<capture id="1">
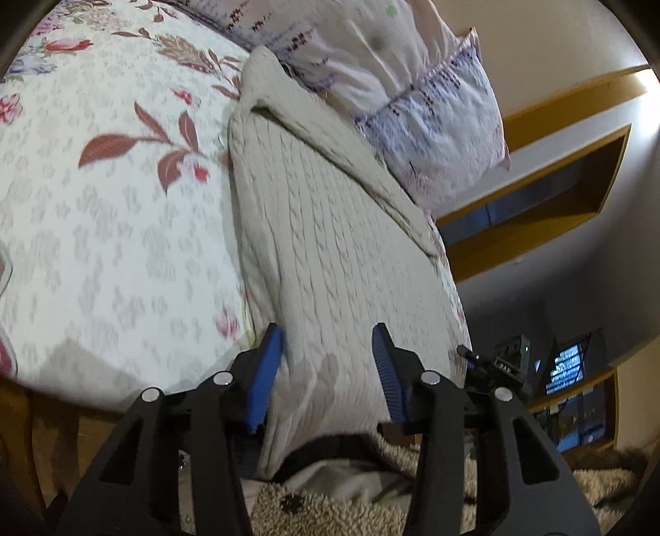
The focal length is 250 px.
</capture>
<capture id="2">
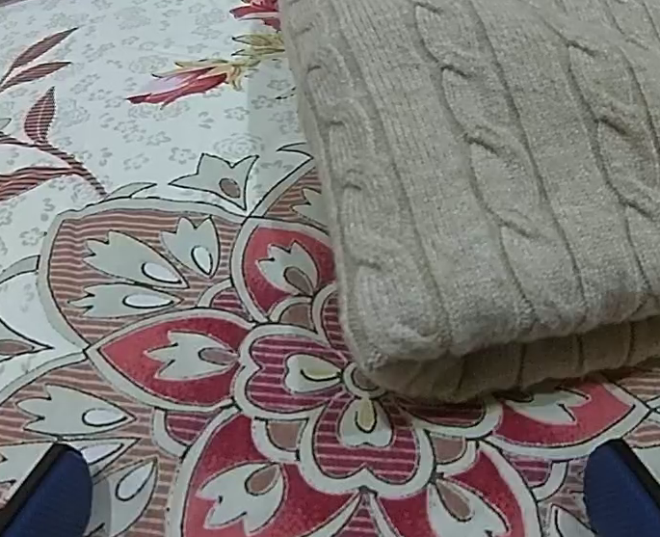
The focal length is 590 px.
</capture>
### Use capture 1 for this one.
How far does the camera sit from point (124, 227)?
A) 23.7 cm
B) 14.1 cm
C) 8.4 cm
C

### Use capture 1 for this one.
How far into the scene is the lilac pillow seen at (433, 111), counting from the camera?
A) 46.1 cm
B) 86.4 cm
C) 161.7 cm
A

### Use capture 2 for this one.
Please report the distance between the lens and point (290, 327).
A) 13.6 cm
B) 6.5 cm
A

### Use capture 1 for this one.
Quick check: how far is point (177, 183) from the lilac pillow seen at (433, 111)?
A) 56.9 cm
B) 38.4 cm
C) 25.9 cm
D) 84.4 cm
A

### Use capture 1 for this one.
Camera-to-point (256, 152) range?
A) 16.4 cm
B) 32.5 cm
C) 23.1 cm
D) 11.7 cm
A

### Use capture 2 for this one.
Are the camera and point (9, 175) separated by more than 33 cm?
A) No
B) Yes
A

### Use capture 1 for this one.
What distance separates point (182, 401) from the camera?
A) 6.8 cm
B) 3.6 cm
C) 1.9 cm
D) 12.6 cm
A

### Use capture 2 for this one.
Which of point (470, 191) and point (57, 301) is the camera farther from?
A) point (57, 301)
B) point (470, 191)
A

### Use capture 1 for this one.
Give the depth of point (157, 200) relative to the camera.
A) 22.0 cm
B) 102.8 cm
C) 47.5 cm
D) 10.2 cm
D

